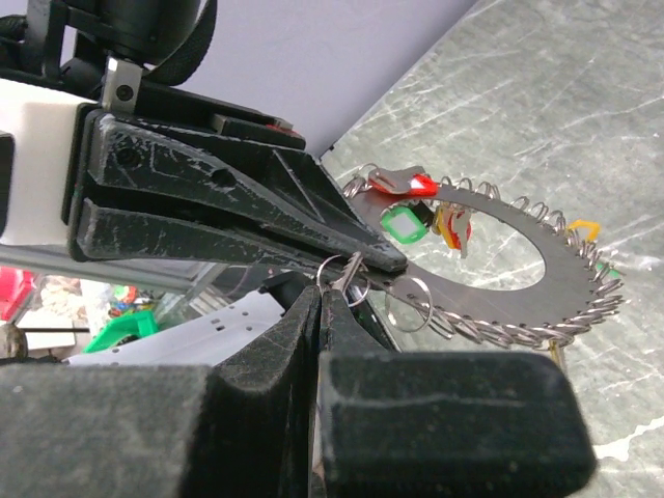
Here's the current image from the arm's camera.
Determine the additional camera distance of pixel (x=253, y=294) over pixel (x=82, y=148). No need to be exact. 0.28 meters
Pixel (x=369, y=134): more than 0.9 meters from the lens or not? no
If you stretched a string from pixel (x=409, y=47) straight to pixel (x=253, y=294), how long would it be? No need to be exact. 0.43 meters
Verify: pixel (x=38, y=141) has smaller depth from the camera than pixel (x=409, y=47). yes
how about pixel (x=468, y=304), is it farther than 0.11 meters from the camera yes
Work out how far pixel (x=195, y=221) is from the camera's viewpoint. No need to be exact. 0.16 meters
